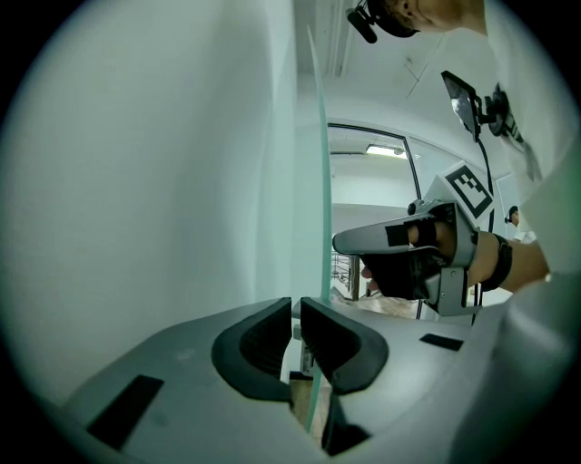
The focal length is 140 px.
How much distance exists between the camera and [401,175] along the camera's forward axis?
2.61 metres

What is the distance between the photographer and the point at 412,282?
131 millimetres

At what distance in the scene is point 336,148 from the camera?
8.468ft

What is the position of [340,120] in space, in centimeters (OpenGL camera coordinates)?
(47.0, 110.1, -109.7)

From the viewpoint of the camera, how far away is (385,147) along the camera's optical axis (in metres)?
2.00

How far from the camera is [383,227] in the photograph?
0.405ft

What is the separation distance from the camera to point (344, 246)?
14.6 cm

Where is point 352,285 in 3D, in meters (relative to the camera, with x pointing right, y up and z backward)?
(1.165, -1.063, -2.467)

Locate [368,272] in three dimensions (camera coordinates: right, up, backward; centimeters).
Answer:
(9.3, -5.1, -15.4)

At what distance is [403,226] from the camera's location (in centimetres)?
11.3

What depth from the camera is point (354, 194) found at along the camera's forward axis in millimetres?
2742

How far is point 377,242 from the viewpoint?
0.12m
